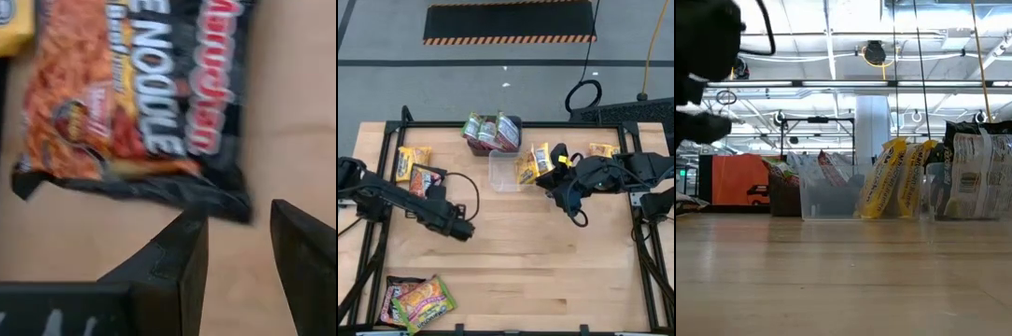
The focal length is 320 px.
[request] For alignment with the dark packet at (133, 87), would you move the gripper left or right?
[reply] left
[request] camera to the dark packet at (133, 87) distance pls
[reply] approximately 14.8 cm
